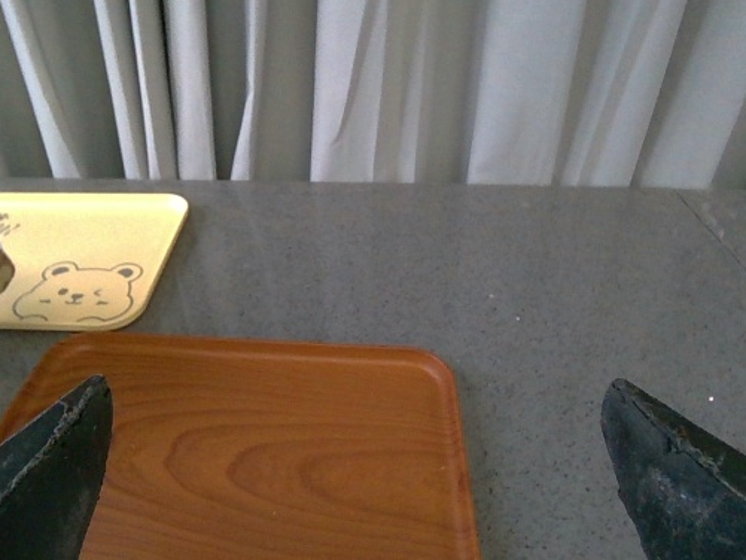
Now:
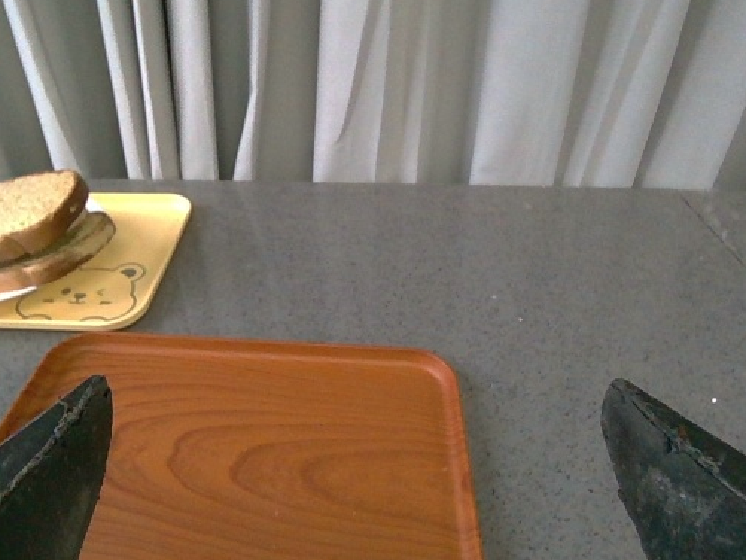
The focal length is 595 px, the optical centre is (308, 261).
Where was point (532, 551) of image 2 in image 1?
[529, 550]
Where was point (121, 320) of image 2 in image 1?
[118, 321]
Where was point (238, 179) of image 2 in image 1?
[236, 179]
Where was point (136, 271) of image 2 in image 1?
[133, 271]
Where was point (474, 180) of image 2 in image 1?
[471, 180]
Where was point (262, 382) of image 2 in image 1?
[260, 381]
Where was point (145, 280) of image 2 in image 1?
[142, 280]
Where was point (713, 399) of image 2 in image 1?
[711, 398]
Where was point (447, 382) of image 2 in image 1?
[444, 381]
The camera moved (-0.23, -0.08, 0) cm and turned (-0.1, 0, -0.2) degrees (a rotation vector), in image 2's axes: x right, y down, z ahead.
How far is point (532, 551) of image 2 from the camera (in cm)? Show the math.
Match in image 1: (529, 550)
Lens distortion: small
Without the rotation = (529, 550) rotated by (0.1, 0, 0.2) degrees = (528, 549)
Parallax in x = 528 - 532 = -4 px, too small to triangulate
Estimated depth: about 32.9 cm
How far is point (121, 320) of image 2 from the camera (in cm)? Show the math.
Match in image 1: (118, 321)
Lens distortion: small
Without the rotation = (118, 321) rotated by (0.1, 0, 0.2) degrees = (118, 319)
Parallax in x = 118 - 121 = -3 px, too small to triangulate
Estimated depth: about 49.4 cm
